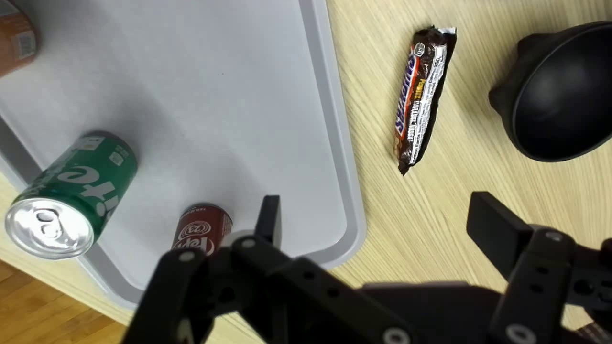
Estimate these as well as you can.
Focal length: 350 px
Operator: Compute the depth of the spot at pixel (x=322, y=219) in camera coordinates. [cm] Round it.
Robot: I'd estimate 40 centimetres.
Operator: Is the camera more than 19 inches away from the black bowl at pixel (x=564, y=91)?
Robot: no
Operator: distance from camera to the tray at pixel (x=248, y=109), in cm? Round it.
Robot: It's about 32 centimetres away.
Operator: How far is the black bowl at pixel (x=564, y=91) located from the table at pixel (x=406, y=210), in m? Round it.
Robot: I'd say 0.20 metres.
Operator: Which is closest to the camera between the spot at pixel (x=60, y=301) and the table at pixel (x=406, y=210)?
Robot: That's the table at pixel (x=406, y=210).
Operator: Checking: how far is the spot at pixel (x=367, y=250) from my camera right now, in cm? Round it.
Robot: About 44 centimetres.
